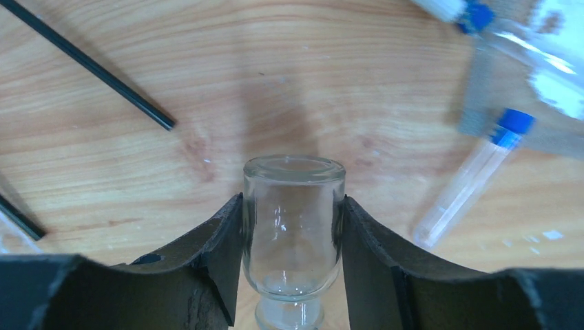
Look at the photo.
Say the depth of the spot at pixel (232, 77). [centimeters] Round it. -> It's 15 centimeters away.
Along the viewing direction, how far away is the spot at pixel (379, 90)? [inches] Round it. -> 6 inches.
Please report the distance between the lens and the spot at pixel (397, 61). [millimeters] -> It's about 150 millimeters away.
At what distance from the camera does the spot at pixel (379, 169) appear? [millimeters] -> About 164 millimeters.
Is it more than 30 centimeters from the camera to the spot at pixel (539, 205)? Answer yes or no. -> No.
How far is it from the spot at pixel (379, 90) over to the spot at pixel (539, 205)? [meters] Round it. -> They're about 0.12 meters apart.
